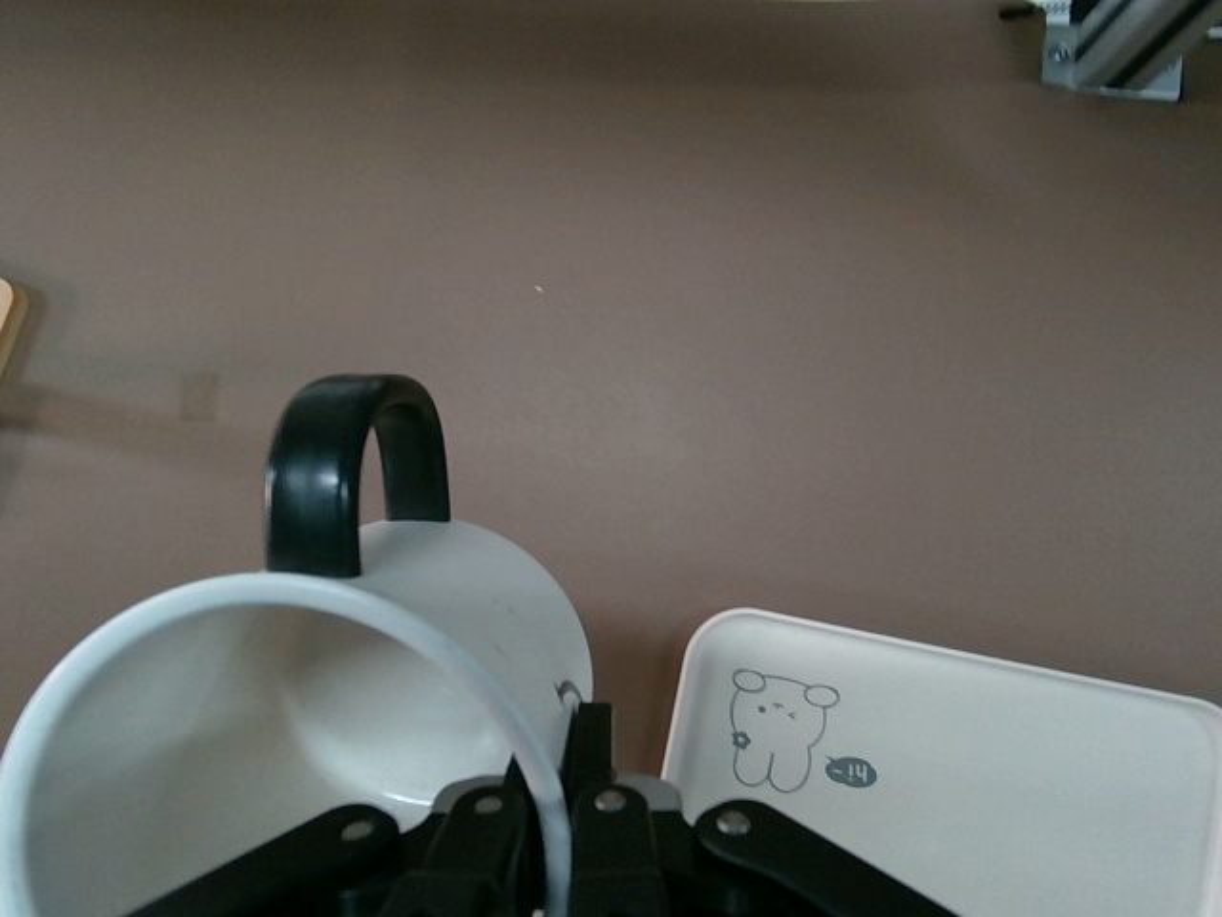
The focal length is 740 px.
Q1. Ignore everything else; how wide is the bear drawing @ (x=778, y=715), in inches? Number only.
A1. 1.9

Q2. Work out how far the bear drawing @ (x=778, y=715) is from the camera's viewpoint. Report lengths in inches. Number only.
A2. 16.3

